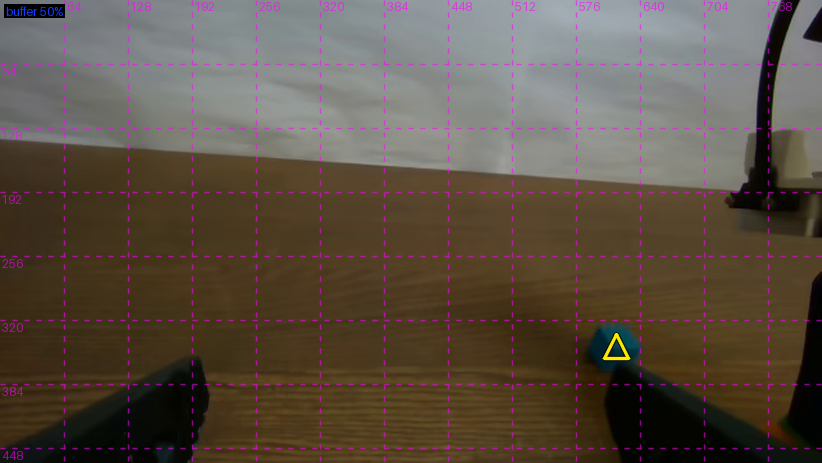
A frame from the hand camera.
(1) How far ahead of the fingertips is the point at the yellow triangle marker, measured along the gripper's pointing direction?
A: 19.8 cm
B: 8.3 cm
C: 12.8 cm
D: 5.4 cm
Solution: A: 19.8 cm
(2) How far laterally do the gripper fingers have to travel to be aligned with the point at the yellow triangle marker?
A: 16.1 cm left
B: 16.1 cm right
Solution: B: 16.1 cm right
